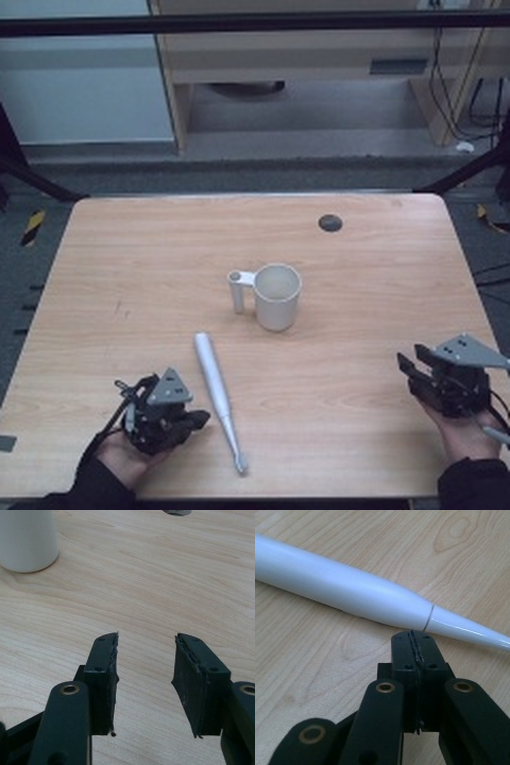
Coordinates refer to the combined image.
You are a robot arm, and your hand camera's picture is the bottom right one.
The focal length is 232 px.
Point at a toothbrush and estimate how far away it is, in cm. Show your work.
Position in the image: (320, 582)
Edge pixels: (365, 617), (379, 577)
Apparent size = sqrt((379 - 365)^2 + (617 - 577)^2) = 42 px
Actual size ≈ 2.3 cm
Distance from the camera = focal length * actual size / apparent size = 232 * 2.3 / 42 = 12.7 cm
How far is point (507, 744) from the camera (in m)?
0.05
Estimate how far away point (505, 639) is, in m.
0.12
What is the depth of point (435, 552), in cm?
16.1
